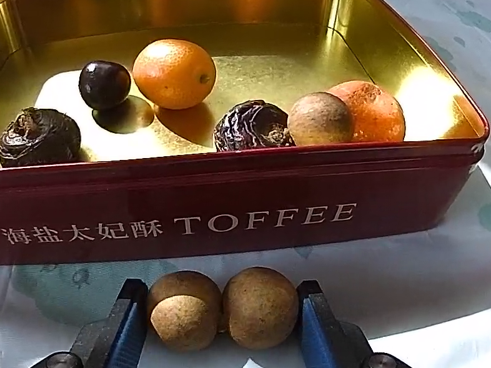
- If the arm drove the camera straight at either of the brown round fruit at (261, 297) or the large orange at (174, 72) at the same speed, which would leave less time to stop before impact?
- The brown round fruit.
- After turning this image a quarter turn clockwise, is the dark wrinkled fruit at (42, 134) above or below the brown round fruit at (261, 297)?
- Above.
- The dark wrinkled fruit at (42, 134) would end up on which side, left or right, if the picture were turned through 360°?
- Left.
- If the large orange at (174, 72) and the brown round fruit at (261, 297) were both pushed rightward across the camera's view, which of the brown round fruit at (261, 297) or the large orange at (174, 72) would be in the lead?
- The brown round fruit.
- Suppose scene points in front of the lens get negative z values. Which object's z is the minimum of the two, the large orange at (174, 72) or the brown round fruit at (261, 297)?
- The large orange.
